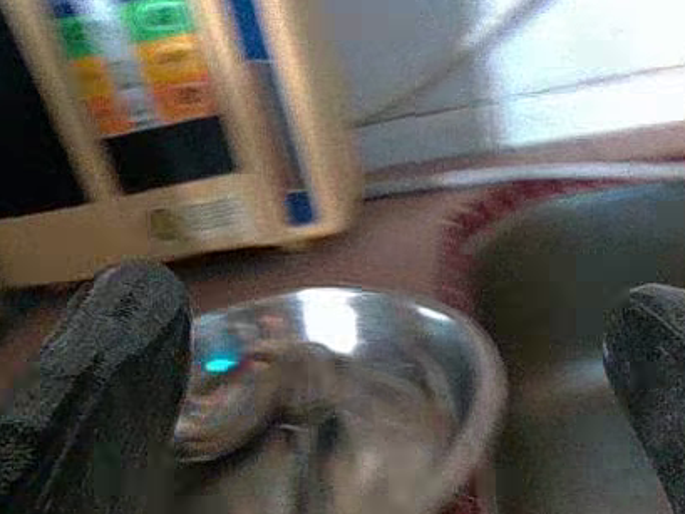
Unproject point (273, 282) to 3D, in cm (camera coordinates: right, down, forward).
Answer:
(-3.8, 1.4, 37.4)

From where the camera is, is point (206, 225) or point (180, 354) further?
point (206, 225)

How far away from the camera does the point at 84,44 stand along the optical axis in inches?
13.06

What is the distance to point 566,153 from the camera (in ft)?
1.518

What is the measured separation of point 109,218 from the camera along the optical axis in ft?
1.216

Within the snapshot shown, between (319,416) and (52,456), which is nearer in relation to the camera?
(52,456)

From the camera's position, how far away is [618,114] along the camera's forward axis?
1.557ft

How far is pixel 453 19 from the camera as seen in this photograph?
46.2cm

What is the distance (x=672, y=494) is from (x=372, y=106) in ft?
1.420

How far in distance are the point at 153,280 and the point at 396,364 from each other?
0.174m

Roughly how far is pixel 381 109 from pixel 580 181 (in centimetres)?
15.4

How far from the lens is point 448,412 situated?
22.4 centimetres

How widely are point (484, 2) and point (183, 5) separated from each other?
0.729ft

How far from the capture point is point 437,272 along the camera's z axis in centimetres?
35.1

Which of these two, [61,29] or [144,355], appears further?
[61,29]

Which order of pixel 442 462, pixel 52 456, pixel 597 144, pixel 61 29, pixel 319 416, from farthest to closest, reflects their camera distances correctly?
pixel 597 144, pixel 61 29, pixel 319 416, pixel 442 462, pixel 52 456

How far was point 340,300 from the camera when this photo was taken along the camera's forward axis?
0.913 ft

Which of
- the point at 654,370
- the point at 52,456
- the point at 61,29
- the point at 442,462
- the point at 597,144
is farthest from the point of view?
the point at 597,144

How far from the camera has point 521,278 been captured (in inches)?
16.19

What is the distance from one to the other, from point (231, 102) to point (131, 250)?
103 millimetres

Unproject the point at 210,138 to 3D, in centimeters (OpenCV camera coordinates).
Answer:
(-6.7, -6.0, 34.7)

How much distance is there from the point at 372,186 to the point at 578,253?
0.142 meters

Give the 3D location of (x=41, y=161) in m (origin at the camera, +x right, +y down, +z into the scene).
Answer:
(-0.158, -0.050, 0.361)
